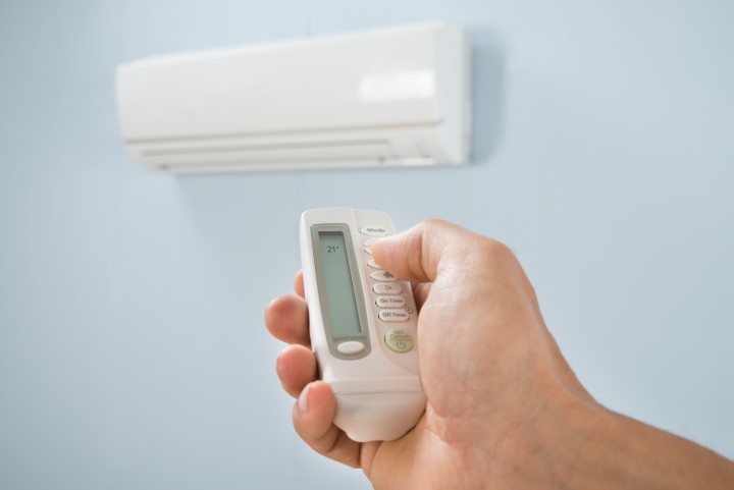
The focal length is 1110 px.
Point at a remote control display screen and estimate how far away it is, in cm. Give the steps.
Location: (337, 284)
Endpoints: (329, 231), (347, 334)
Span in the image = √((347 - 329)² + (334 - 231)²) = 105 px
Real span ≈ 5.9 cm
Distance = focal length × real span / span in the image = 1110 × 5.9 / 105 = 62.4 cm
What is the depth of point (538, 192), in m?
0.901
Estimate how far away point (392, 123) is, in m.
0.886
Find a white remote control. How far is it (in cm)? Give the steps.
Location: (360, 324)
Endpoints: (333, 208), (388, 438)
Span in the image = √((388 - 333)² + (438 - 208)²) = 236 px
Real span ≈ 12.9 cm
Distance = focal length × real span / span in the image = 1110 × 12.9 / 236 = 60.7 cm
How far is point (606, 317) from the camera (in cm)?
88.1
